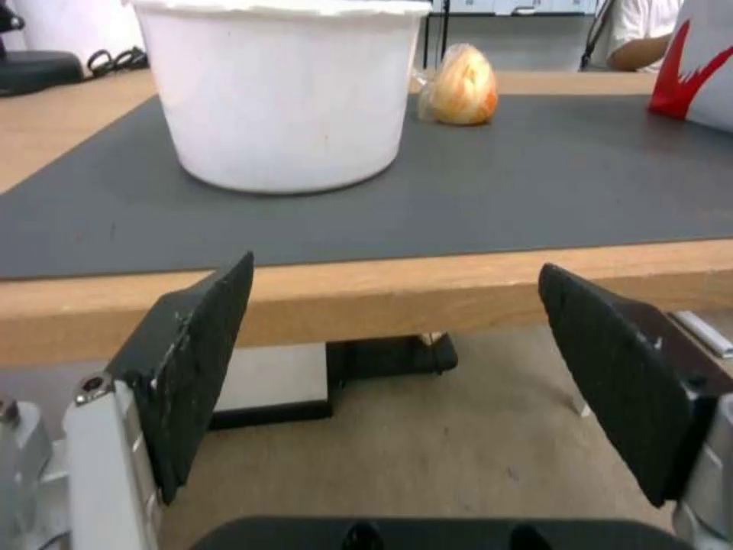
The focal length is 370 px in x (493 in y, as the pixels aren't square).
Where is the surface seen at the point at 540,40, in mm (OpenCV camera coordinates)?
(1426, -1438, 2985)

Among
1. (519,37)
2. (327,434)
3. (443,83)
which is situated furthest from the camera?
(519,37)

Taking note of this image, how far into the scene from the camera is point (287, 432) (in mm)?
1137

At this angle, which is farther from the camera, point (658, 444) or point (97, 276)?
point (97, 276)

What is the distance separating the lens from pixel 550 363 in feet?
4.509

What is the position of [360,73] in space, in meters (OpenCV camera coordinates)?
(-0.003, -0.103, 0.251)

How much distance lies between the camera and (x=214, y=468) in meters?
1.048

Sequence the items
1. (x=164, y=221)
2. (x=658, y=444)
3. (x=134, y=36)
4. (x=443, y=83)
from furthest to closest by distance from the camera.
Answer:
(x=134, y=36) > (x=443, y=83) > (x=164, y=221) > (x=658, y=444)

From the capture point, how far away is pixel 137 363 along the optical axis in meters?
0.078

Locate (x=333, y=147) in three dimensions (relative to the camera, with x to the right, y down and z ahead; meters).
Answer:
(-0.023, -0.070, 0.268)

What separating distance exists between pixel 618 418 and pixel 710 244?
9.54 inches

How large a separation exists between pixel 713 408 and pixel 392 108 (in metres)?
0.251

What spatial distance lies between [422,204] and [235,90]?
0.457ft

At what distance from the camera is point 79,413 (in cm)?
7.0

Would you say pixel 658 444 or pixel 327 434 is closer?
pixel 658 444

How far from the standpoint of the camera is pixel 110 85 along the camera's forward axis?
56.2 centimetres

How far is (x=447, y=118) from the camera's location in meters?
0.422

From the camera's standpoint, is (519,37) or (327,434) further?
(519,37)

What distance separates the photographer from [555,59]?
3.055 meters

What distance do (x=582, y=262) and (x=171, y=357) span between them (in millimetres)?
233

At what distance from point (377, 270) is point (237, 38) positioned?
0.130 metres

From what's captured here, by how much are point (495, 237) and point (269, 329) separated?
0.491ft

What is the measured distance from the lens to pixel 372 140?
0.940 ft
